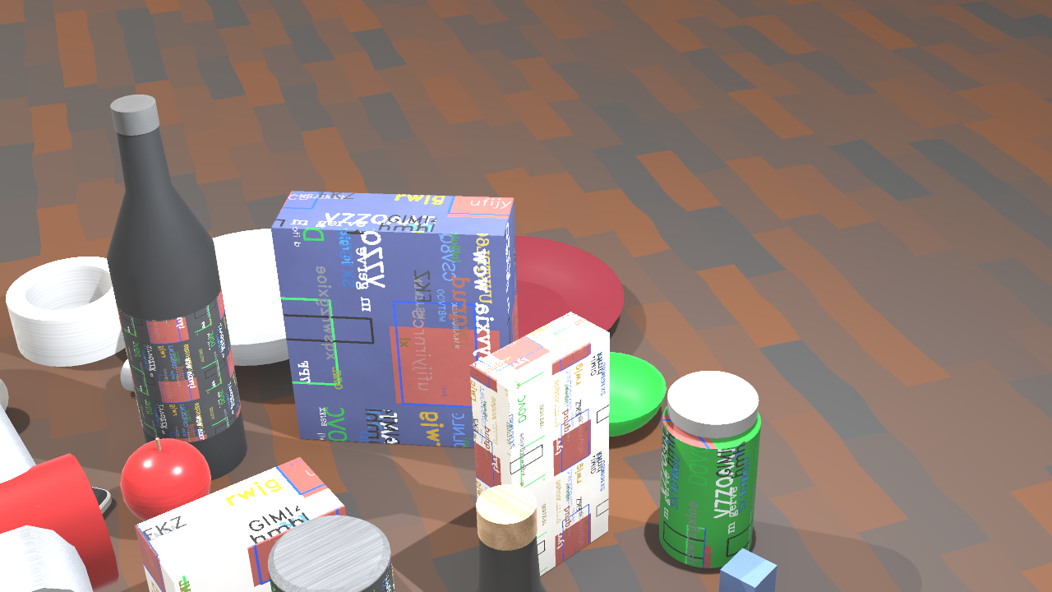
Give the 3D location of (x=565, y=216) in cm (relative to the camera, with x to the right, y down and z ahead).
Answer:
(4.1, -8.1, 142.0)

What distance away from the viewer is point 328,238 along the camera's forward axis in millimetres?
1010

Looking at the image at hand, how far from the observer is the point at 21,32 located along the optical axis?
1.912m

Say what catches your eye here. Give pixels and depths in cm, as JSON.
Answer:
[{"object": "jar", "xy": [708, 468], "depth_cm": 92.0}, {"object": "bottle", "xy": [171, 302], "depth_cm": 98.4}]

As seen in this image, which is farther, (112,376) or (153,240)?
(112,376)

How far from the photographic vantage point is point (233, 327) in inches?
49.19

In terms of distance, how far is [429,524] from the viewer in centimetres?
102.2

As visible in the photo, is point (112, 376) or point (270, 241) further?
point (270, 241)

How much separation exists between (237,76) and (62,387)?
677 millimetres

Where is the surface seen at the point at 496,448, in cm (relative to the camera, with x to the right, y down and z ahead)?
(-1.9, 10.0, 90.5)

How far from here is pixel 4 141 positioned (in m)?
1.609

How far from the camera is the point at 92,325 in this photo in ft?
3.933

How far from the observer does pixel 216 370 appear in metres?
1.033

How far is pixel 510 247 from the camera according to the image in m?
1.033

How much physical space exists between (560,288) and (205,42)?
31.87 inches

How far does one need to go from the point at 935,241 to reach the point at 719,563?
532 millimetres

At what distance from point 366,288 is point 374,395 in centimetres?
9.8

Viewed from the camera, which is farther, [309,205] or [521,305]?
[521,305]
